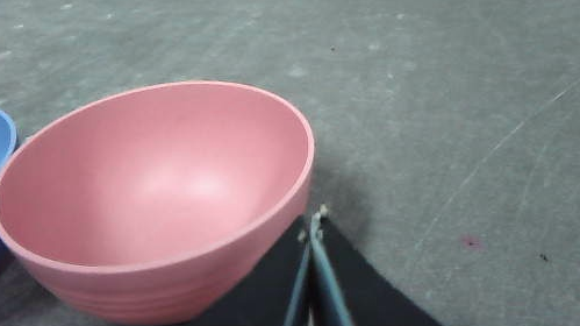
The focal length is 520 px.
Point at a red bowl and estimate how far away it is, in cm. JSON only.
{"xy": [145, 199], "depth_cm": 31.1}
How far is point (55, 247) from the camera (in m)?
0.26
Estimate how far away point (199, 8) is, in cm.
62.2
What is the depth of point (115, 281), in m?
0.19
